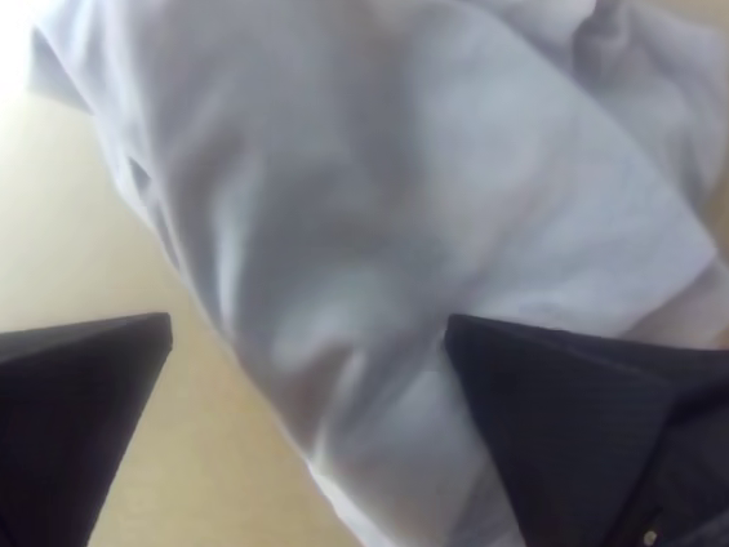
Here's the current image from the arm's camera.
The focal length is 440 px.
Operator: Distance to the point at (652, 330) exceeds distance to the point at (538, 511) by how much? Roughly is fine. Write numbers in words.
Robot: Nine centimetres.
Operator: distance from camera to the point at (158, 292)? Roughly is fine. Write numbers in words.
Robot: Nineteen centimetres.
Operator: How far is the point at (177, 50) from where the picture was taken? Roughly is fine. Write numbers in words.
Robot: Ten centimetres.
Operator: Report the depth difference of the point at (318, 29) with respect to the point at (133, 404). Roughly is fine. Write numbers in words.
Robot: Three centimetres.
Operator: camera to the point at (227, 413) distance pls
Roughly is fine. Write numbers in words.
Robot: Nineteen centimetres.
